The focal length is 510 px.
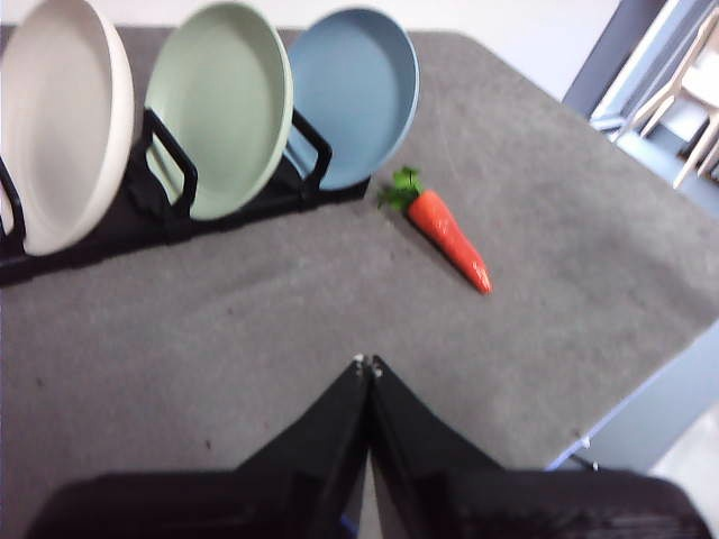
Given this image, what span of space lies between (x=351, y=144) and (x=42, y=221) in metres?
0.302

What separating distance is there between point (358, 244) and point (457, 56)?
65.4cm

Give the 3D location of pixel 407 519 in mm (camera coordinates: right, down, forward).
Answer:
(6, 39, 80)

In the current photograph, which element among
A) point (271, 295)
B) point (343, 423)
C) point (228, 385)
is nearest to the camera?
point (343, 423)

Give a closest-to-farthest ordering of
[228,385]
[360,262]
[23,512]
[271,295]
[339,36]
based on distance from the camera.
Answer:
1. [23,512]
2. [228,385]
3. [271,295]
4. [360,262]
5. [339,36]

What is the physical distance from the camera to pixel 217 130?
1.621 feet

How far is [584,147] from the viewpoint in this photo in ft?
2.968

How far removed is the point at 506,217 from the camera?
67.4 centimetres

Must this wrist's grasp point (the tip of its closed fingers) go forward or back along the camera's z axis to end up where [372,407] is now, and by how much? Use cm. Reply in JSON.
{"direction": "back", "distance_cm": 2.3}

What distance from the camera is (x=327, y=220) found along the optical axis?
0.565m

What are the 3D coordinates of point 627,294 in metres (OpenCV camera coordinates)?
(0.321, 0.030, 0.635)

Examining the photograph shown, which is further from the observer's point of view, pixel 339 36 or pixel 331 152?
pixel 339 36

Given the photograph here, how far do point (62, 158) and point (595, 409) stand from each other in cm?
51.9

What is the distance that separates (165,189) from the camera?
1.639ft

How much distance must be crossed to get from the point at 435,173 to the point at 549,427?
37.0 cm

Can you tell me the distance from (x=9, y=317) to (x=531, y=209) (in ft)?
1.979

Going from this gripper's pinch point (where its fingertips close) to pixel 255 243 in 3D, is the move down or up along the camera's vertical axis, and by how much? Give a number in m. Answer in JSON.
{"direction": "up", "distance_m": 0.054}

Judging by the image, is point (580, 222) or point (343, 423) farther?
point (580, 222)

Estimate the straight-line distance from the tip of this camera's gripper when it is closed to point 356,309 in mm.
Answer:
355

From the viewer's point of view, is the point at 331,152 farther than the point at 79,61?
Yes

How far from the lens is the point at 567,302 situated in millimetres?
590

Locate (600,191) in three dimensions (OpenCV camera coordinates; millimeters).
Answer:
(366, -124, 807)

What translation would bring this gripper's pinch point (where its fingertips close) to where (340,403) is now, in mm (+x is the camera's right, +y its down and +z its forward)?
(-5, 0, -31)

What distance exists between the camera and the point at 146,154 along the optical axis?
0.511 metres

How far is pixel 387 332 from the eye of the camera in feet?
1.564

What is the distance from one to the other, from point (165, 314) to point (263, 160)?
0.155 m

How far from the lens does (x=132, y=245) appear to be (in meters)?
0.455
